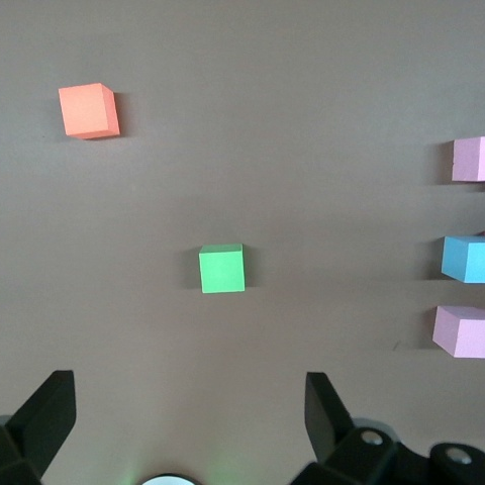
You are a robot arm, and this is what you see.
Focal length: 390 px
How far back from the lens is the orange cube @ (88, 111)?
52.9 cm.
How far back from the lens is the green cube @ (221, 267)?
56.4 cm.
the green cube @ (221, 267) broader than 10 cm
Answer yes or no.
No.
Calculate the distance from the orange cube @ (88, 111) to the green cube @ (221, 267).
28.2 cm.
